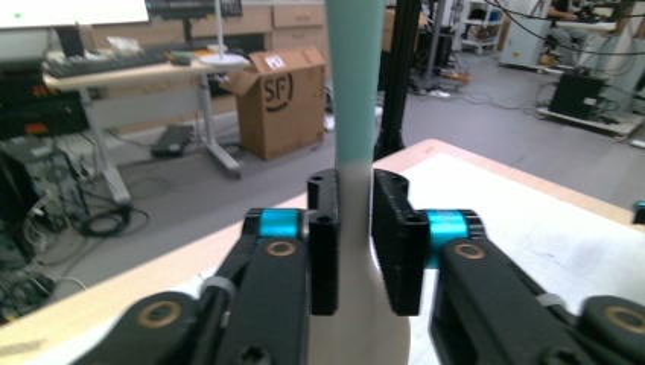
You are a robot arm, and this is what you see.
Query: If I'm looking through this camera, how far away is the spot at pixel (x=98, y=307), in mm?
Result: 386
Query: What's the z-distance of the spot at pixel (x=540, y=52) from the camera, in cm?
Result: 469.7
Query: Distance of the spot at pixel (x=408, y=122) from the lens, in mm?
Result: 2873
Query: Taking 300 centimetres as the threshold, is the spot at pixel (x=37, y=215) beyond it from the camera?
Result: No
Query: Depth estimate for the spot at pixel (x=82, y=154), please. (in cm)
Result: 208.1
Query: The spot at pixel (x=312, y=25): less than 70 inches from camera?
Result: No
